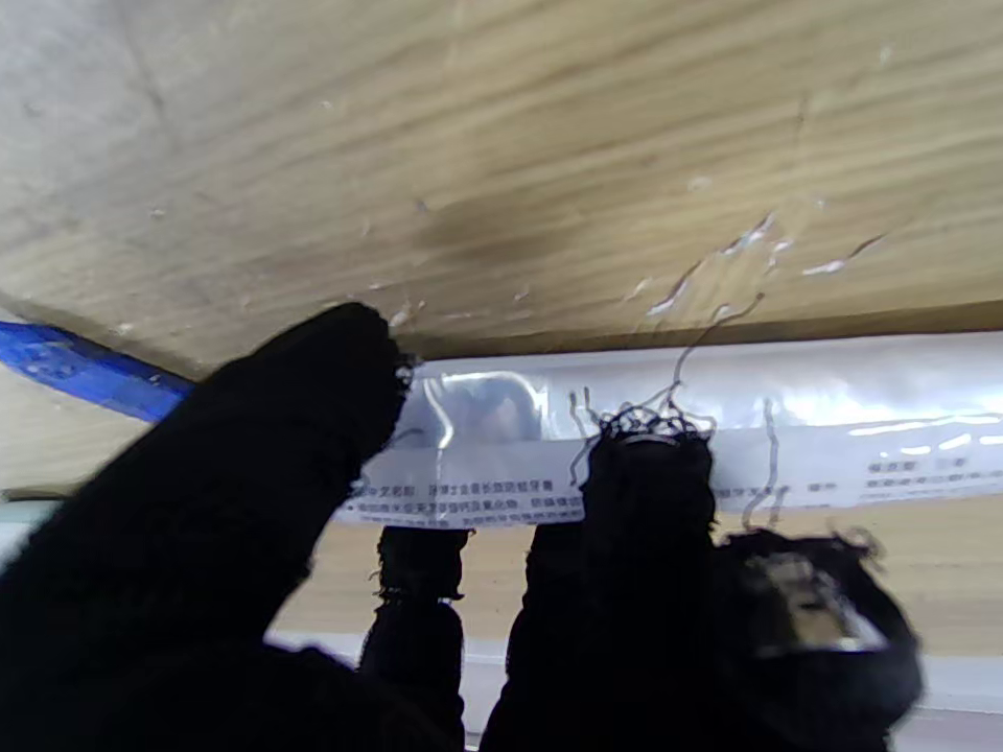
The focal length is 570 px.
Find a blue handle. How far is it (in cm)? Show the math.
Position in the image: (47, 353)
Opposite edges: (19, 373), (38, 326)
Size in the image = √((38 − 19)² + (373 − 326)²) = 51 px
Physical size ≈ 1.3 cm
Depth = focal length × physical size / size in the image = 570 × 1.3 / 51 = 14.5 cm
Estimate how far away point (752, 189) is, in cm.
9.1
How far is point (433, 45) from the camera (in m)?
0.077
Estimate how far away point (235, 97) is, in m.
0.087
